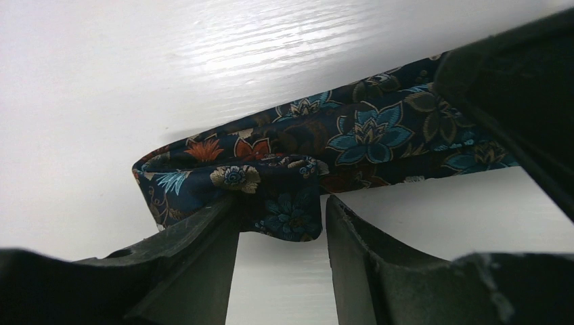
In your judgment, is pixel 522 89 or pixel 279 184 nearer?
pixel 522 89

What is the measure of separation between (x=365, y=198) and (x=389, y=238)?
77 millimetres

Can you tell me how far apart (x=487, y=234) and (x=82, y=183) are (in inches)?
9.86

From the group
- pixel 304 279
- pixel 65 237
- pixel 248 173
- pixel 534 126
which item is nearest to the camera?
pixel 534 126

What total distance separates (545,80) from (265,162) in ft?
0.33

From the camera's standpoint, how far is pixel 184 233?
3.60 inches

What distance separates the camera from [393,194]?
0.16 metres

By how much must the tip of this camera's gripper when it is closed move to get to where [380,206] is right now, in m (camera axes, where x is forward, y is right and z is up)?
(0.016, 0.055, -0.006)

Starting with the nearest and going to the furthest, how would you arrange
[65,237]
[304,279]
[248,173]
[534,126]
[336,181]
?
[534,126]
[248,173]
[336,181]
[304,279]
[65,237]

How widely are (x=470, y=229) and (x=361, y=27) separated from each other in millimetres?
123

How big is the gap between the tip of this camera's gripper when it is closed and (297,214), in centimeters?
1.7

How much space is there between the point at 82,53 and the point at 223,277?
0.15 m

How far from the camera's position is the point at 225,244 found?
0.385 ft

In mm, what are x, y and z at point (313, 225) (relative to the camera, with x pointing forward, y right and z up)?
(138, 10, -28)

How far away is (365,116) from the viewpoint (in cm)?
13.9

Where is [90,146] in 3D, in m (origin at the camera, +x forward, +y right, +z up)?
(0.184, -0.127, 0.012)

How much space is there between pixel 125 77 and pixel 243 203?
0.337 feet

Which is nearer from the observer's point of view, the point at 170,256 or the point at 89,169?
the point at 170,256

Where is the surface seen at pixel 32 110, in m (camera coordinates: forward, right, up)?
(0.182, -0.162, 0.035)

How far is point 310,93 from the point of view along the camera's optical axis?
0.15 metres

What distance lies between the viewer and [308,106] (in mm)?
149

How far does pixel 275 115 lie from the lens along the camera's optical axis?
15.3 centimetres

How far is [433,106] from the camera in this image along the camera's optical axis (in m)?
0.13

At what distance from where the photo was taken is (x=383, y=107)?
0.14 metres

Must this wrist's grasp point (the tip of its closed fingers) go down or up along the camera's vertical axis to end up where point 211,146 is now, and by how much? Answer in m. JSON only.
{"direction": "up", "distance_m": 0.026}

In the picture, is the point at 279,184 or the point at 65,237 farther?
the point at 65,237

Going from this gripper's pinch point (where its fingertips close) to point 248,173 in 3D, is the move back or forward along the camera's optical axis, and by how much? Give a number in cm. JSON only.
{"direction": "back", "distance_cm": 2.0}
